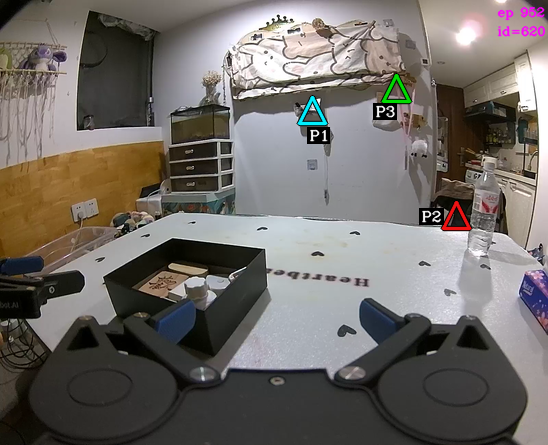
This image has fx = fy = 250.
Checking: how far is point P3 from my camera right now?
Roughly 103.3 cm.
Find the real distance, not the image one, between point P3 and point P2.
Around 71.8 cm, point to point.
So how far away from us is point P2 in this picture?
Roughly 108.0 cm.
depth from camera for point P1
It's about 120.1 cm away.
